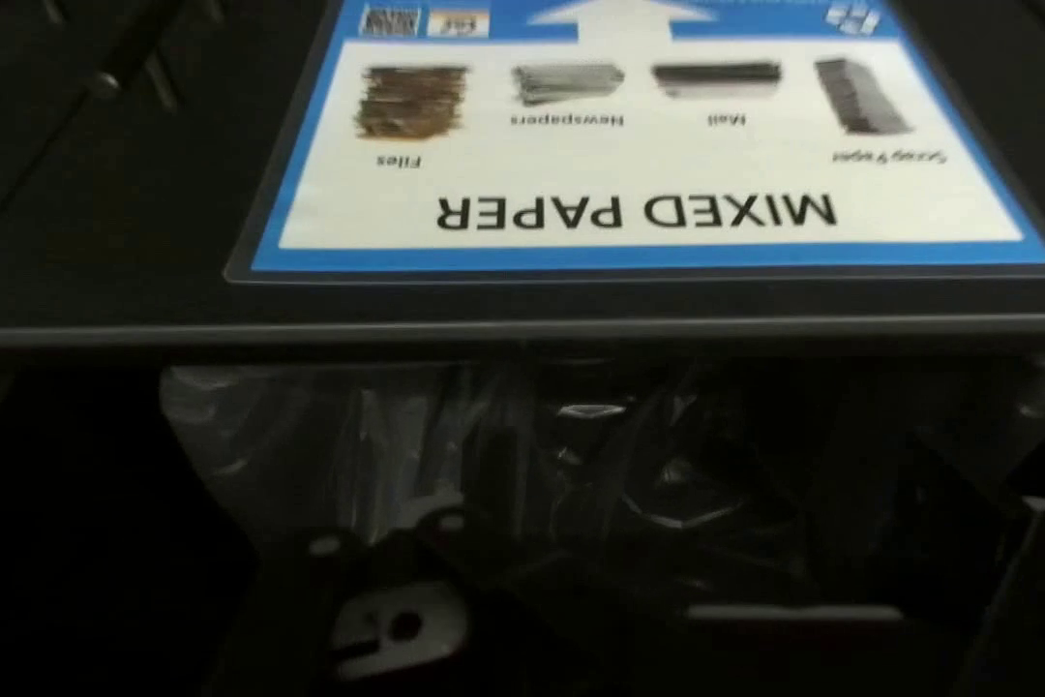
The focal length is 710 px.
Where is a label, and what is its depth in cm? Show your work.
Position in the image: (596, 134)
Edges: (297, 136), (974, 136)
Span in the image = 974 - 297 = 677 px
True span ≈ 28.3 cm
Distance = focal length * true span / span in the image = 710 * 28.3 / 677 = 29.7 cm
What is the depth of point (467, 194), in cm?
27.0
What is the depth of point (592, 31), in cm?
35.2
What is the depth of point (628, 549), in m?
0.581
